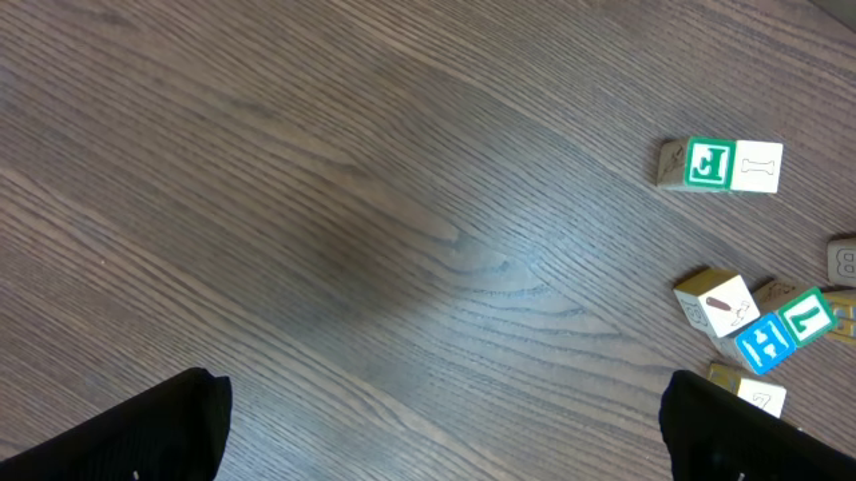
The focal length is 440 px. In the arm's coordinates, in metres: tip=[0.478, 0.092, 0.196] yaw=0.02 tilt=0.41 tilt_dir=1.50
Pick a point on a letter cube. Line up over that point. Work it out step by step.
Letter cube: pixel (705, 165)
Where the gripper would land: (416, 278)
Error right in the picture ≈ 0.175 m
Error up in the picture ≈ 0.076 m
Picture right, in the arm's axes = (cos(yaw), sin(yaw)) = (cos(0.02), sin(0.02)) = (1.000, 0.020)
Picture up, in the arm's axes = (-sin(yaw), cos(yaw)) = (-0.020, 1.000)
Move = error right · picture right + error up · picture up = 0.175 · (1.000, 0.020) + 0.076 · (-0.020, 1.000) = (0.173, 0.080) m
New position = tip + move = (0.478, 0.092) + (0.173, 0.080) = (0.651, 0.172) m
Distance to move = √(0.173² + 0.080²) = 0.191 m
Lined up before moving (within 0.02 m)? 0.191 ≥ 0.02, so no
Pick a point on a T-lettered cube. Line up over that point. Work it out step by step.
T-lettered cube: pixel (714, 295)
Where the gripper would land: (416, 278)
Error right in the picture ≈ 0.186 m
Error up in the picture ≈ -0.006 m
Picture right, in the arm's axes = (cos(yaw), sin(yaw)) = (cos(0.02), sin(0.02)) = (1.000, 0.020)
Picture up, in the arm's axes = (-sin(yaw), cos(yaw)) = (-0.020, 1.000)
Move = error right · picture right + error up · picture up = 0.186 · (1.000, 0.020) + (-0.006) · (-0.020, 1.000) = (0.186, -0.002) m
New position = tip + move = (0.478, 0.092) + (0.186, -0.002) = (0.664, 0.090) m
Distance to move = √(0.186² + (-0.002)²) = 0.186 m
Lined up before moving (within 0.02 m)? 0.186 ≥ 0.02, so no
